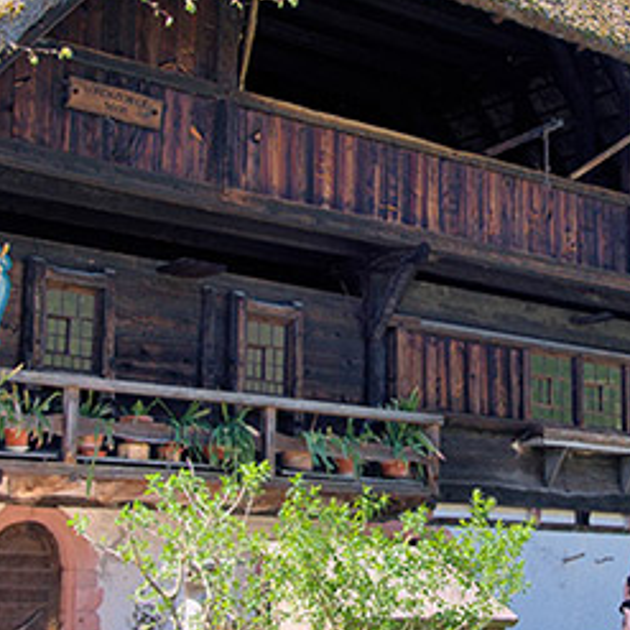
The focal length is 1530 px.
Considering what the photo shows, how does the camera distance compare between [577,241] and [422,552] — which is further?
[577,241]

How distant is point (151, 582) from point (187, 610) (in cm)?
44

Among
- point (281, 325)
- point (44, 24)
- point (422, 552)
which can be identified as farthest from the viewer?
point (281, 325)

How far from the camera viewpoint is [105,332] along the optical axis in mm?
15502

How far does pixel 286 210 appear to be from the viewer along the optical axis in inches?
623

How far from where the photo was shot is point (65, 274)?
15323mm

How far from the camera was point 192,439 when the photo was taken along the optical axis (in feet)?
48.6

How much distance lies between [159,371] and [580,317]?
6291 millimetres

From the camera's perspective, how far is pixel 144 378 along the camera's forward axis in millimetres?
15736

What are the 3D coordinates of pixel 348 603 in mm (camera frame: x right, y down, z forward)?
(178, 1524, 8097)

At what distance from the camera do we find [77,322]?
15435mm

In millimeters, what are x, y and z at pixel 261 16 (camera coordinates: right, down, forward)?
(-628, -3538, 18174)

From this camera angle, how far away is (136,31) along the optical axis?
49.8 ft

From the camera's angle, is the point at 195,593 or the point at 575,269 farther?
the point at 575,269

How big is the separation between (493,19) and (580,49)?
1.79 m

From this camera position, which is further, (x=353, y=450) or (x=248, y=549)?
(x=353, y=450)

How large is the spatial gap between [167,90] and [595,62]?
6.58m

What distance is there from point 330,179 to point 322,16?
3236 millimetres

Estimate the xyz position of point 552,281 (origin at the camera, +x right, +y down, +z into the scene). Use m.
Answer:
(2.93, -0.41, 18.70)

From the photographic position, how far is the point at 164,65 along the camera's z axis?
1531 cm

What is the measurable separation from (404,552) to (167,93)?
8.00 meters

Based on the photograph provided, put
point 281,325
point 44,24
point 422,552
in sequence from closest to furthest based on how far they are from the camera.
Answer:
point 422,552
point 44,24
point 281,325

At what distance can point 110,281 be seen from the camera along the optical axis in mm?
15661
